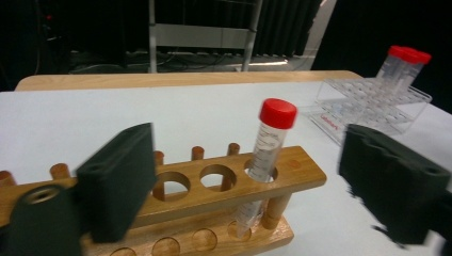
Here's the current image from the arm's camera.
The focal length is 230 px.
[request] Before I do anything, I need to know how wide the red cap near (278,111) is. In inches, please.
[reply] 0.8
